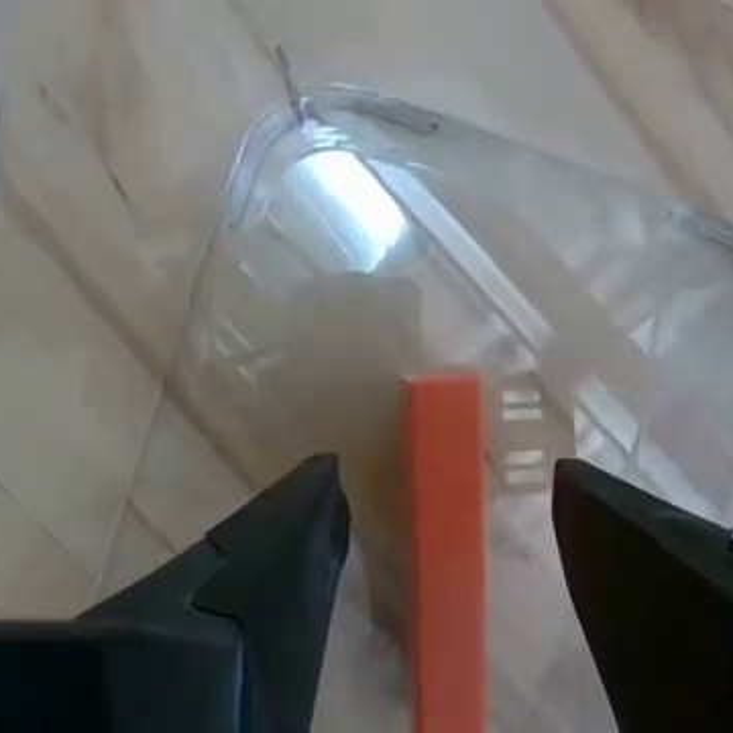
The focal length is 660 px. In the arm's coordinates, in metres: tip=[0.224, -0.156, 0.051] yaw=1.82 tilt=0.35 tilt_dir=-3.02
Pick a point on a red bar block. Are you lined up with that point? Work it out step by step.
Red bar block: pixel (444, 426)
Where the gripper would land: (432, 460)
Gap right in the image ~ 0.002 m
Gap up in the image ~ 0.007 m
Image right, in the arm's axes = (cos(yaw), sin(yaw)) = (cos(1.82), sin(1.82)) = (-0.247, 0.969)
Image up, in the arm's axes = (-sin(yaw), cos(yaw)) = (-0.969, -0.247)
Move = gap right * image right + gap up * image up = 0.002 * (-0.247, 0.969) + 0.007 * (-0.969, -0.247) = (-0.007, 0.000) m
Target = tip + move = (0.224, -0.156) + (-0.007, 0.000) = (0.217, -0.156) m
Length of the move = sqrt((-0.007)**2 + 0.000**2) = 0.007 m
Lined up (within 0.02 m)? 0.007 < 0.02, so yes
